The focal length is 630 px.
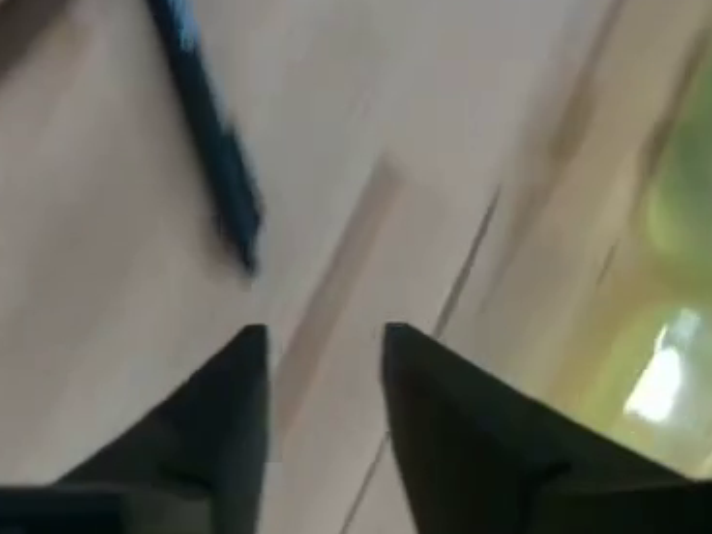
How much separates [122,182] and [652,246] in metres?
0.19

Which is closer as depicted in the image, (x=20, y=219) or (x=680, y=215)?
(x=20, y=219)

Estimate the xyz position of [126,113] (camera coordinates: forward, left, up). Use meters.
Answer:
(0.172, 0.065, 0.044)

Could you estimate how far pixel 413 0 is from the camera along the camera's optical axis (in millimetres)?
199

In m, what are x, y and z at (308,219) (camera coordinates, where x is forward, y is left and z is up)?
(0.192, 0.015, 0.015)

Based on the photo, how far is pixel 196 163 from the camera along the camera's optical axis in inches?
7.03

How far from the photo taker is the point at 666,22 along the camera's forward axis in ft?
0.80

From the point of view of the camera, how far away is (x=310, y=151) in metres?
0.19

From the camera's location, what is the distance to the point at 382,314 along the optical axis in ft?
0.67

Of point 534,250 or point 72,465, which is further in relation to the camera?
point 534,250

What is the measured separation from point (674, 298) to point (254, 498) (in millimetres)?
221

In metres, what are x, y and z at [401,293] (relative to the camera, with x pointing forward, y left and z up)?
(0.208, -0.014, -0.008)

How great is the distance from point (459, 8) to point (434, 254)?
80mm

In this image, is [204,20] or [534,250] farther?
[534,250]

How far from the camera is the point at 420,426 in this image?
3.51 inches

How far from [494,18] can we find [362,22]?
0.155ft

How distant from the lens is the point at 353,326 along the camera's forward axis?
0.660 feet

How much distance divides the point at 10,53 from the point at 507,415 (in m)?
0.15

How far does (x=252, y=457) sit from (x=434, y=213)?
144 mm

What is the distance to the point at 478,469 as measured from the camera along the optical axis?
0.07m

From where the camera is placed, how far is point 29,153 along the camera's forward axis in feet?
0.53
